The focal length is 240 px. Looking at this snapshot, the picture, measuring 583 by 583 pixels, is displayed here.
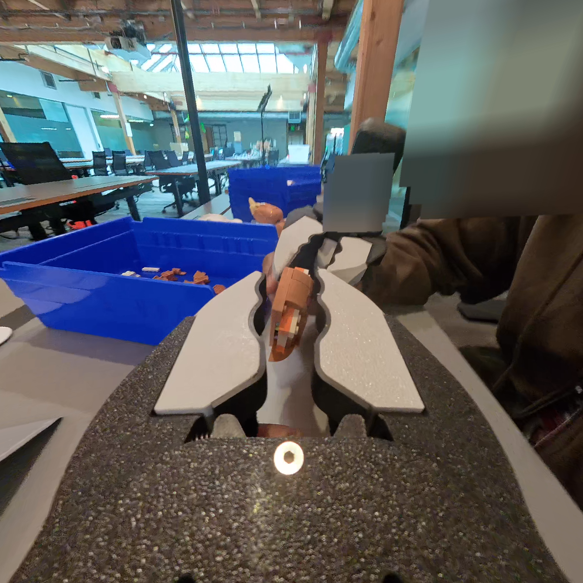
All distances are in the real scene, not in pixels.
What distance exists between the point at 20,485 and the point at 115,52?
22.747ft

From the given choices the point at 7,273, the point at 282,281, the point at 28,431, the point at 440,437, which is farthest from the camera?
the point at 7,273

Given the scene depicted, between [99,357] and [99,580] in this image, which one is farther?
[99,357]

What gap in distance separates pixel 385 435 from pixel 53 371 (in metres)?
0.35

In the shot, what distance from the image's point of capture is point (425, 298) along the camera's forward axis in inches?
14.41

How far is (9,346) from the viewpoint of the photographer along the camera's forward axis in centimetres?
29.9

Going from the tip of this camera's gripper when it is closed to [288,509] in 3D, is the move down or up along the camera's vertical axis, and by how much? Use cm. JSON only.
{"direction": "down", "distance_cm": 4.8}

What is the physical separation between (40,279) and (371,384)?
359mm

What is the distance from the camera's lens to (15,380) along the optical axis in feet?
0.84

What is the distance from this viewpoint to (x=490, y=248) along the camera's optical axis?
0.33 metres

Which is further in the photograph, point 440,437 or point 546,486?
point 546,486

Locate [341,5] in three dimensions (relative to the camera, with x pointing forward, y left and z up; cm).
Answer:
(419.1, -86.1, 489.3)

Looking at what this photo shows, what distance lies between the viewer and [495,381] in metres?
0.43

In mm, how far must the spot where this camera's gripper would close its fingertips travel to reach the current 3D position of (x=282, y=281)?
7

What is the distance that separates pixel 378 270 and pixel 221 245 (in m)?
0.26

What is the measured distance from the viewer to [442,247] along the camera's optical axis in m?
0.36

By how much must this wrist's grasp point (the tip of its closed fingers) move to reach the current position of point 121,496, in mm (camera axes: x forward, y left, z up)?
(-100, 30, -47)

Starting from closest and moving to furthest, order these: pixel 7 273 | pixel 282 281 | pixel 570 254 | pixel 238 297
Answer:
pixel 238 297 → pixel 282 281 → pixel 570 254 → pixel 7 273

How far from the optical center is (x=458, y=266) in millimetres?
355

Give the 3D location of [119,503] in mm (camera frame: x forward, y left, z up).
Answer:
(44, 31, -38)

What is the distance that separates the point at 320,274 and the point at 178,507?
0.10 m

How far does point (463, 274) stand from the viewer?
0.36m

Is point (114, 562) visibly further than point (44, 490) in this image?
No

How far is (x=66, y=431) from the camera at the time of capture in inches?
8.25

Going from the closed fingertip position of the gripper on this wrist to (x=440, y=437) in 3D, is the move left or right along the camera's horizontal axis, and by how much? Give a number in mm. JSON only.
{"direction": "right", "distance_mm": 36}

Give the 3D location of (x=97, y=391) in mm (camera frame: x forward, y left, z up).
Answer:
(244, 194, -100)

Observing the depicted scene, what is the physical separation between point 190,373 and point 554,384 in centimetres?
35.2
